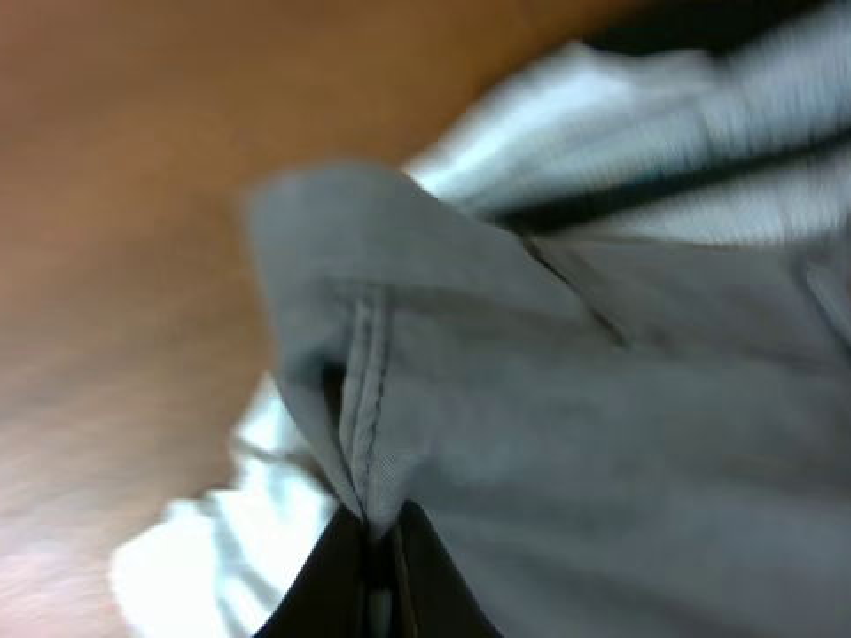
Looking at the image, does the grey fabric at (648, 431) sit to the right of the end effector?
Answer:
yes
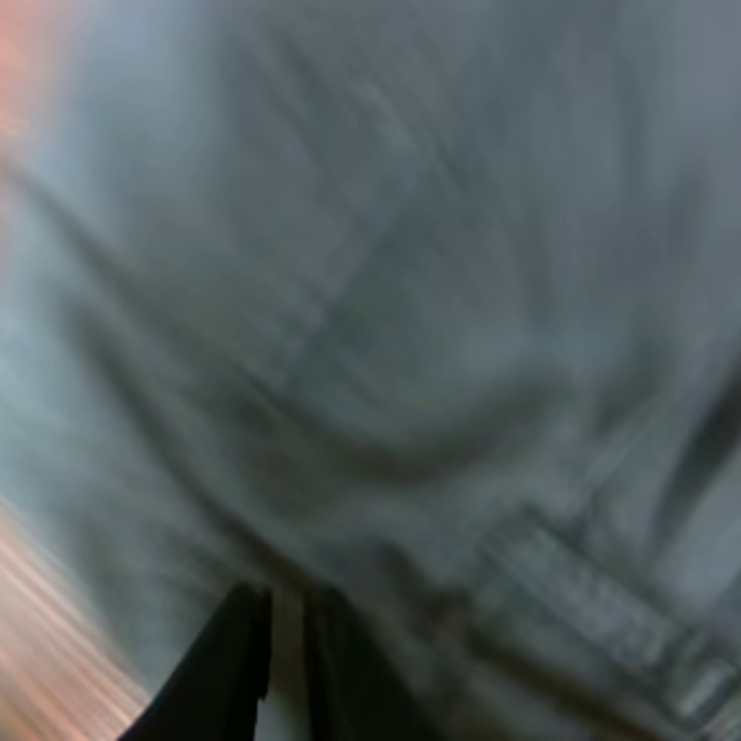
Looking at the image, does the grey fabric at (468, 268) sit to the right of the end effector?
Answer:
yes
